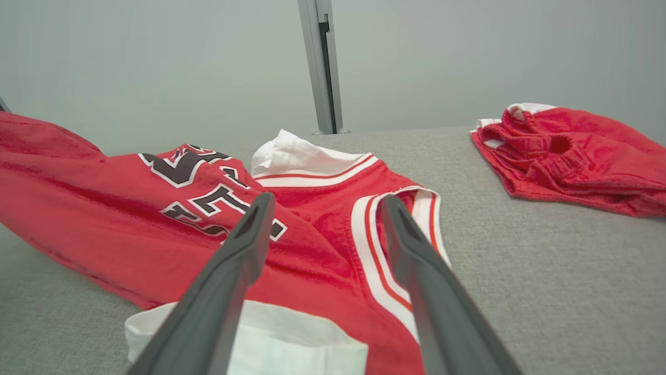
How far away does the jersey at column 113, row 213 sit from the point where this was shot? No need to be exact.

19 centimeters

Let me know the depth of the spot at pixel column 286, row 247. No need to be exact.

19 centimeters

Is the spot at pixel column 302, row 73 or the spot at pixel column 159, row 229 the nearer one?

the spot at pixel column 159, row 229

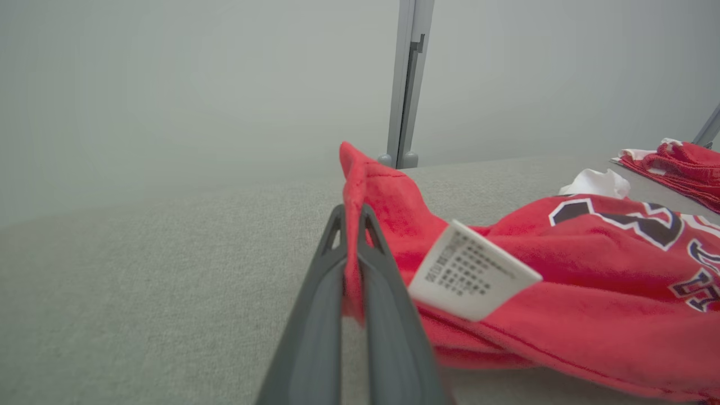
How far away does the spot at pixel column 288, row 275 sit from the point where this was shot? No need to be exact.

22 centimeters

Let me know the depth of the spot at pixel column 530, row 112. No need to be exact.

68 centimeters

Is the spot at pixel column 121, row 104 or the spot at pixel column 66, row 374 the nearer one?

the spot at pixel column 66, row 374

